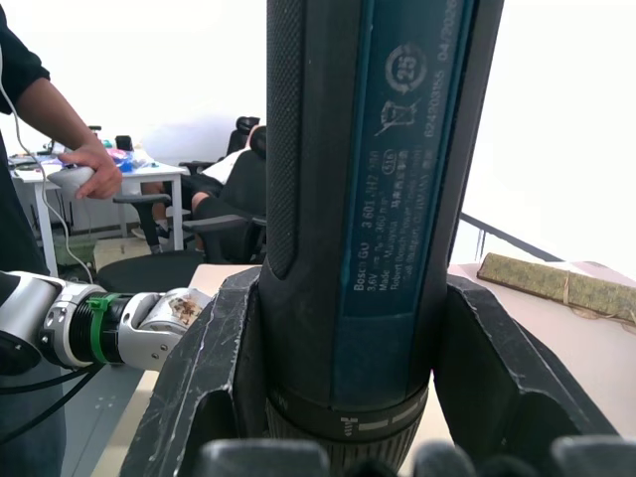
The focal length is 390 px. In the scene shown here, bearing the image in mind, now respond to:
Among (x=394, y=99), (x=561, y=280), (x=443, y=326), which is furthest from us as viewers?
(x=561, y=280)

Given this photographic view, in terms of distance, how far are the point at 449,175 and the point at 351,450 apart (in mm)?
55

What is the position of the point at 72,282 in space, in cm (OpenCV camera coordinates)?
(-21.3, 3.8, 33.3)

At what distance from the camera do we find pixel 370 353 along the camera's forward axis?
0.230ft

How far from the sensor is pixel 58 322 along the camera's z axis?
0.303 m

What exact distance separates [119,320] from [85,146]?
510 mm

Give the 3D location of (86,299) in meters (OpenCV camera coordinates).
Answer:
(-0.193, 0.050, 0.320)

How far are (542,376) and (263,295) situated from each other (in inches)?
1.89

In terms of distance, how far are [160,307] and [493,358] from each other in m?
0.293

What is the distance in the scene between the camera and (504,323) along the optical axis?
67mm

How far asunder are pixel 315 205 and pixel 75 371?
362mm

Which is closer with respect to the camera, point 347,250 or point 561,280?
point 347,250

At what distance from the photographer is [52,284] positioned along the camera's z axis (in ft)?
1.051

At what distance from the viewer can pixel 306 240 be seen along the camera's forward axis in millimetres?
64

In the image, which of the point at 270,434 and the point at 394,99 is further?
the point at 270,434

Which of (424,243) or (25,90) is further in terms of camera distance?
(25,90)

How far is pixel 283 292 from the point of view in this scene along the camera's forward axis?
0.070 metres

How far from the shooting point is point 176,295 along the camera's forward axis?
0.316 m

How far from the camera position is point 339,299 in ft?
0.214

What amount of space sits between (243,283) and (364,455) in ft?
0.136

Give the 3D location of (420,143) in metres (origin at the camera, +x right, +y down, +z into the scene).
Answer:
(0.015, -0.014, 0.058)

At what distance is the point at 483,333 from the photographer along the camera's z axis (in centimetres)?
6.5

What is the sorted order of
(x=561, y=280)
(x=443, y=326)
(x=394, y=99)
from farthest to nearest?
(x=561, y=280)
(x=443, y=326)
(x=394, y=99)
